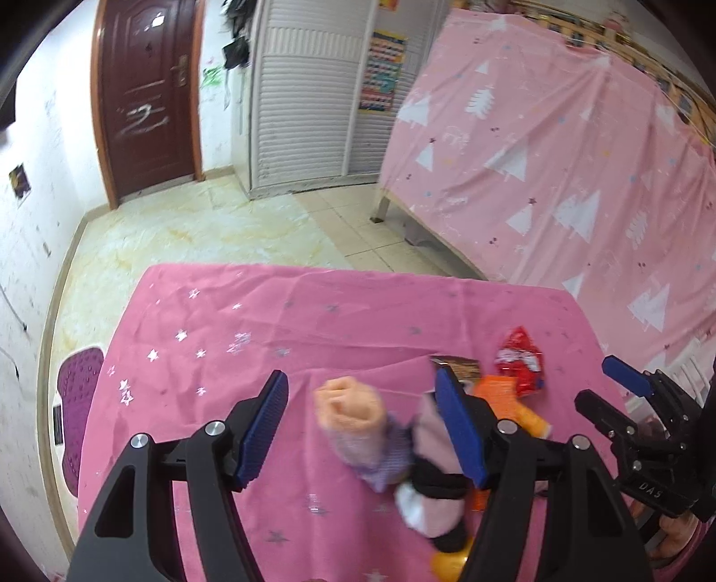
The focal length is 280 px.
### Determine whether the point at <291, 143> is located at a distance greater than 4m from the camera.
Nope

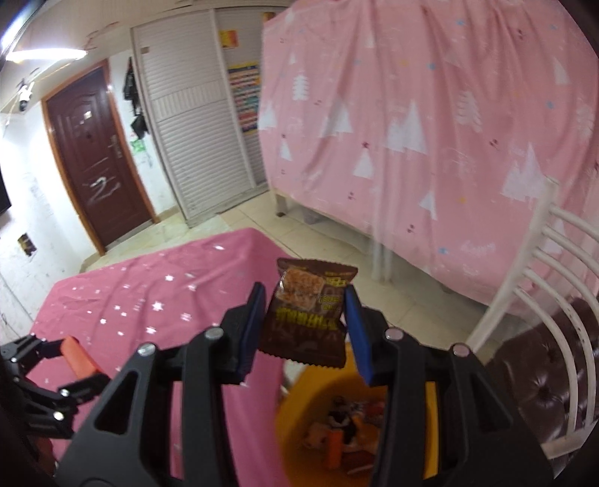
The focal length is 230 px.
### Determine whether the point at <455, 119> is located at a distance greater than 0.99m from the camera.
Nope

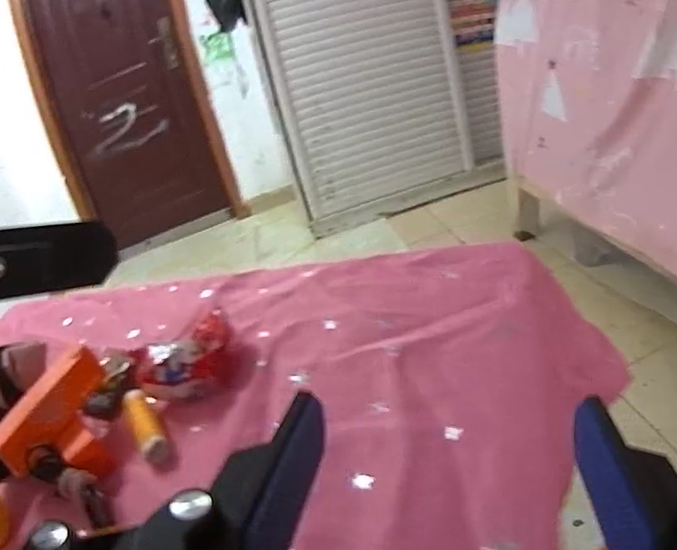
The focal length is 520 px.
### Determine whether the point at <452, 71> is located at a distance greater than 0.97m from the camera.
Yep

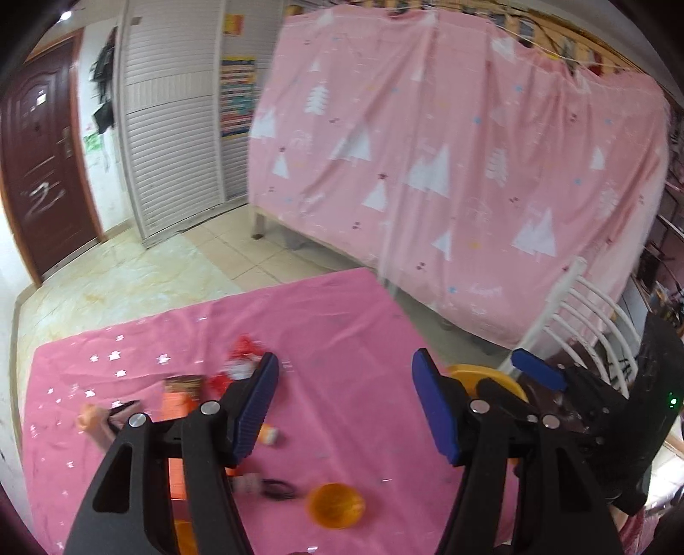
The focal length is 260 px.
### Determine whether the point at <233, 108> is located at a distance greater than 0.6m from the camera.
Yep

